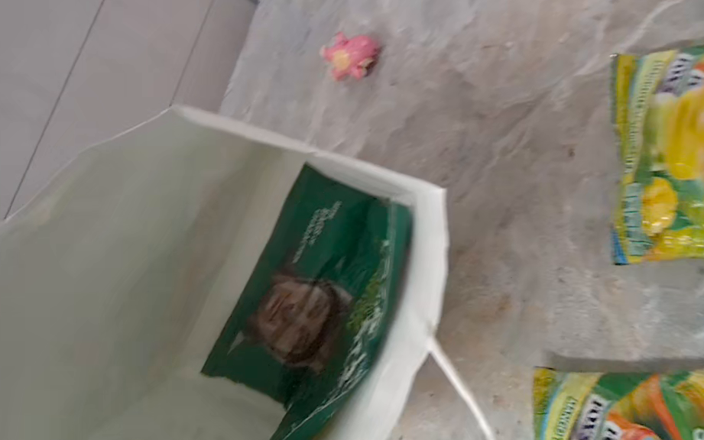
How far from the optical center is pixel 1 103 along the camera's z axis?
75.3cm

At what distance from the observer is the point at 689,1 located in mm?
316

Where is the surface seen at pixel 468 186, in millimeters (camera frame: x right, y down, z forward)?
(98, -25, 417)

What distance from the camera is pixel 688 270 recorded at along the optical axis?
0.882ft

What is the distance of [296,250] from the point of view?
469mm

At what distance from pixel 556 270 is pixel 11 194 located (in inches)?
27.77

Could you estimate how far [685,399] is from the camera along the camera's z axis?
233mm

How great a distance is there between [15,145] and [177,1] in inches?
11.41

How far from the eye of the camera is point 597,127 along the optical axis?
0.341 m

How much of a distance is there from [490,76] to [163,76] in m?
0.585

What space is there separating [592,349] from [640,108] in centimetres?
14.4

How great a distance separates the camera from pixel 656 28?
12.96 inches

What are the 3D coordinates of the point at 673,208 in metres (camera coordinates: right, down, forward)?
(0.182, -0.006, 0.258)

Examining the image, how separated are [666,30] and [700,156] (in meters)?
0.121

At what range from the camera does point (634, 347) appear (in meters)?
0.280

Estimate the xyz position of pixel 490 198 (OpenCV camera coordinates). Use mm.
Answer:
(112, -15, 396)

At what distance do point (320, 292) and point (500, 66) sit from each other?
0.239 m

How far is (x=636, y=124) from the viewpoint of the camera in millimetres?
286
